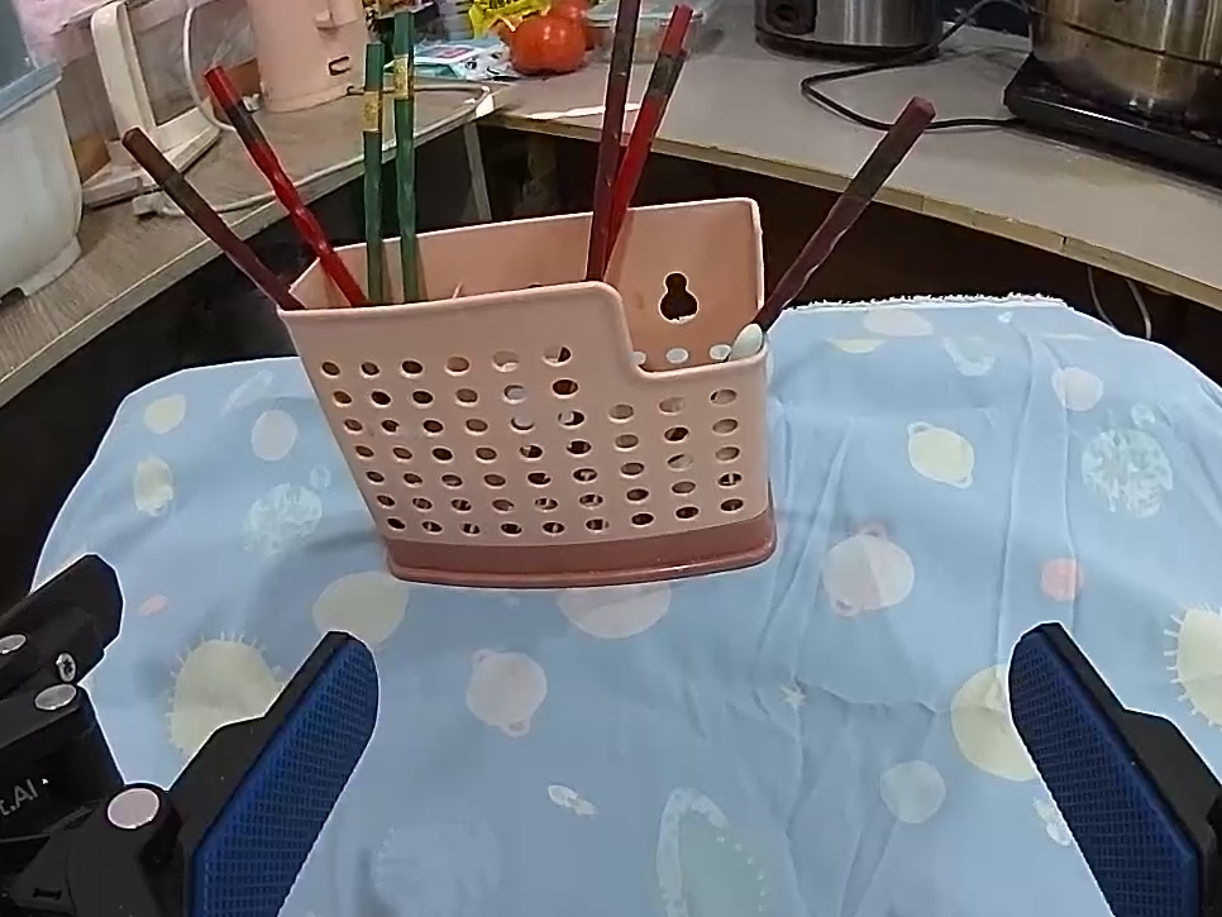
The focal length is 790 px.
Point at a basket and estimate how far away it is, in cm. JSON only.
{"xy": [538, 425], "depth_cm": 29.1}
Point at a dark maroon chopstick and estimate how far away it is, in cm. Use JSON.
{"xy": [137, 141], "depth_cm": 20.1}
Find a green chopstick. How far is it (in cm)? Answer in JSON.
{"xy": [405, 66], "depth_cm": 28.2}
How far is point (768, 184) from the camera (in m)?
0.76
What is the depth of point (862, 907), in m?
0.23
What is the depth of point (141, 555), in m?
0.36
